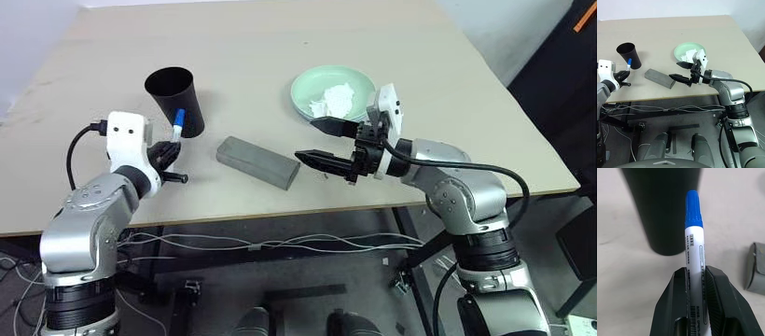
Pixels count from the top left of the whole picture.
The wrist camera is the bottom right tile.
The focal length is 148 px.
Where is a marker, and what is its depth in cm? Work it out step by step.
Position in the image: (694, 269)
Edge pixels: (685, 270), (705, 268)
Size in the image = √((705 - 685)² + (270 - 268)²) = 20 px
Actual size ≈ 1.2 cm
Depth = focal length × actual size / size in the image = 148 × 1.2 / 20 = 8.9 cm
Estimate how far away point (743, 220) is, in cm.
23.1
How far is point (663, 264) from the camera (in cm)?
17.8
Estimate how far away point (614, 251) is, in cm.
19.0
